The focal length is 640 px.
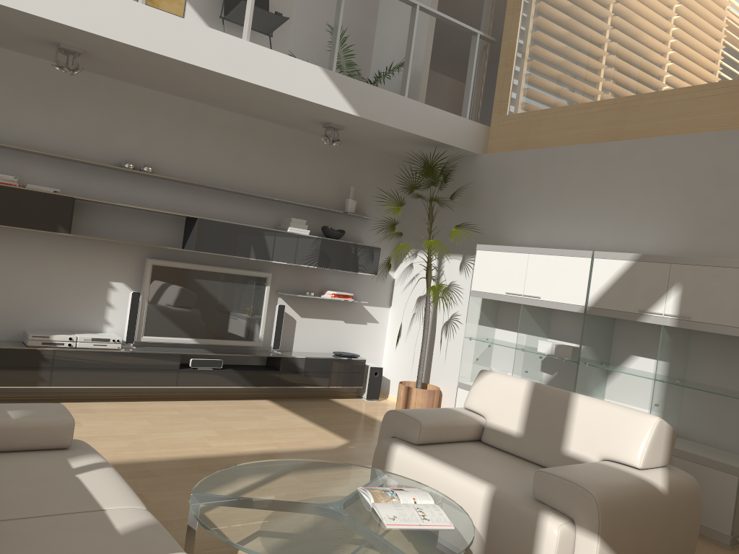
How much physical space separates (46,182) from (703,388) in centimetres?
508

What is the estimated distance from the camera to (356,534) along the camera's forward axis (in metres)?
2.45

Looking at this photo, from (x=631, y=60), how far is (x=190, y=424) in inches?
183

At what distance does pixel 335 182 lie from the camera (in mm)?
6746

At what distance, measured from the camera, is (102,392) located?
551 centimetres

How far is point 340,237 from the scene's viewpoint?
21.7 ft

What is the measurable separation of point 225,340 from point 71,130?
2.25 metres

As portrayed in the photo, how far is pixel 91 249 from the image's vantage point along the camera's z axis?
212 inches

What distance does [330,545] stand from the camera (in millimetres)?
2320

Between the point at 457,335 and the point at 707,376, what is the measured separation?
2.46 meters

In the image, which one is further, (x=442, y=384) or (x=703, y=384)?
(x=442, y=384)

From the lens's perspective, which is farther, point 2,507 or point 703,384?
point 703,384

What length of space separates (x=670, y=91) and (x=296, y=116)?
123 inches

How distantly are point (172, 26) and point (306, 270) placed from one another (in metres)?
2.80

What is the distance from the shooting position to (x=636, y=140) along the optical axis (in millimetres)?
5066

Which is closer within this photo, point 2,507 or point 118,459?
point 2,507

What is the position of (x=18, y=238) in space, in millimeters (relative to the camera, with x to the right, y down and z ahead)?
(-2769, -305, 5048)

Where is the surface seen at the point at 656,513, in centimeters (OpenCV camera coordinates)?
(133, 110, 297)

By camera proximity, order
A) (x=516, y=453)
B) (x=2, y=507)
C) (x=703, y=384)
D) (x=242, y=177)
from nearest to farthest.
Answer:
(x=2, y=507), (x=516, y=453), (x=703, y=384), (x=242, y=177)

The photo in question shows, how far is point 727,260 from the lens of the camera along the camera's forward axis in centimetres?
403

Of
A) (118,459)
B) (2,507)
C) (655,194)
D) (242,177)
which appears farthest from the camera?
(242,177)

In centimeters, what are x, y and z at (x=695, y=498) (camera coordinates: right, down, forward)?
(163, 111, 319)

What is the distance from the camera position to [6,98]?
4.92 m
